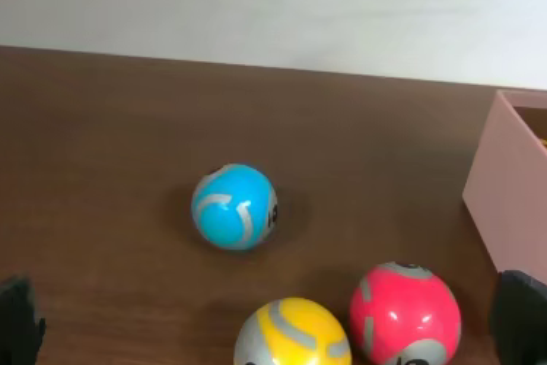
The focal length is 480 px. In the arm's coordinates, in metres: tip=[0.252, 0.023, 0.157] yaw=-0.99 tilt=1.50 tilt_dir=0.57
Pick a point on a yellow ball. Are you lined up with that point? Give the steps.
Yellow ball: pixel (292, 358)
Where the gripper would land if lowered vertically: below the image
Error right in the image: about 0.018 m
Error up in the image: about 0.071 m
Image right, in the arm's axes = (cos(yaw), sin(yaw)) = (cos(-0.99), sin(-0.99)) = (0.549, -0.836)
Image up, in the arm's axes = (-sin(yaw), cos(yaw)) = (0.836, 0.549)
Move = error right * image right + error up * image up = 0.018 * (0.549, -0.836) + 0.071 * (0.836, 0.549) = (0.069, 0.024) m
Target = tip + move = (0.252, 0.023) + (0.069, 0.024) = (0.321, 0.047) m
Length of the move = sqrt(0.069^2 + 0.024^2) = 0.073 m
Lined up (within 0.02 m)? 0.073 >= 0.02, so no
